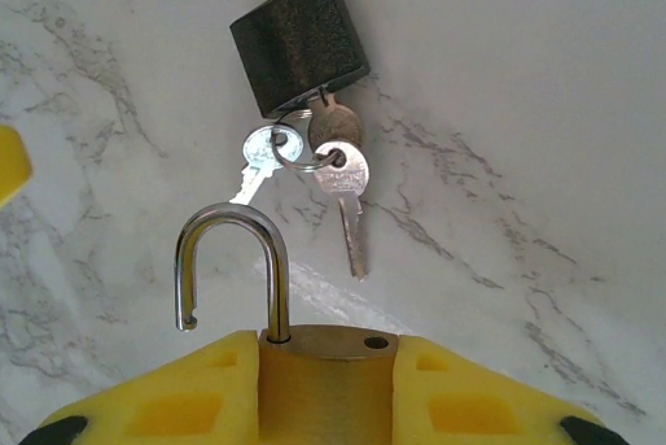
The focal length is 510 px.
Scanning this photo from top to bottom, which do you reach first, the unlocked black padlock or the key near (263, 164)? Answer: the unlocked black padlock
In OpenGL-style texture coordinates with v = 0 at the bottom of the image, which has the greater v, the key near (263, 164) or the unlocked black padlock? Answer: the unlocked black padlock
